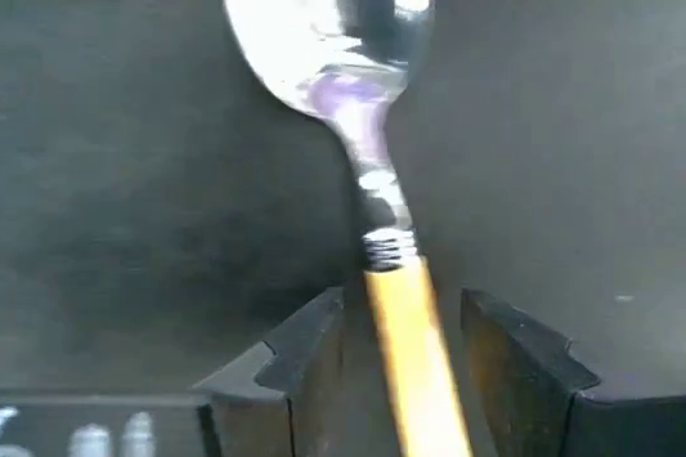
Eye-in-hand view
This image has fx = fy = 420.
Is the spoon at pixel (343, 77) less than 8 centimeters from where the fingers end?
yes
